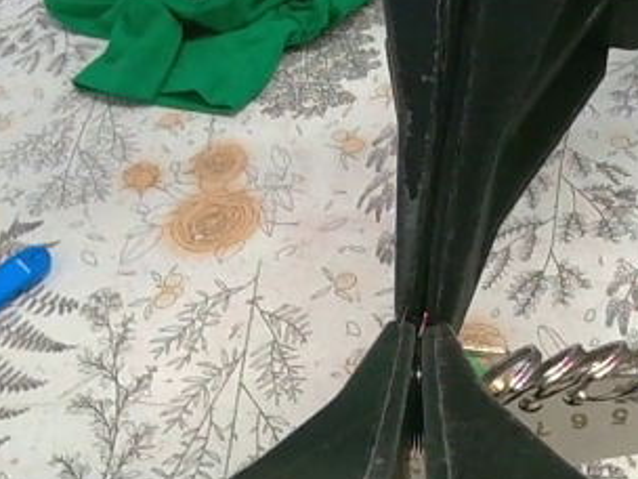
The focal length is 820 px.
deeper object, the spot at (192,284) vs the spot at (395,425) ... the spot at (192,284)
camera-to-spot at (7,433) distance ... 0.323 metres
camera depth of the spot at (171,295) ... 0.357 metres
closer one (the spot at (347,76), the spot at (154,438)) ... the spot at (154,438)
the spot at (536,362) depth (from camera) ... 0.150 metres
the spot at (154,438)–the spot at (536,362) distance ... 0.193 metres
